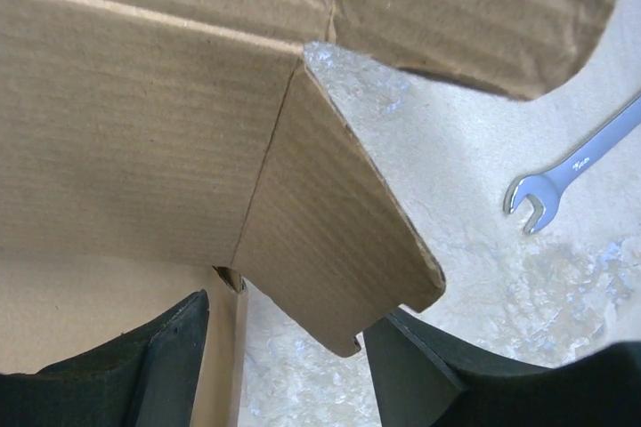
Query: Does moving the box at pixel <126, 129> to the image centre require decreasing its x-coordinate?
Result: no
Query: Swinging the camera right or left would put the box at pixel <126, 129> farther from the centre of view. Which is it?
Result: right
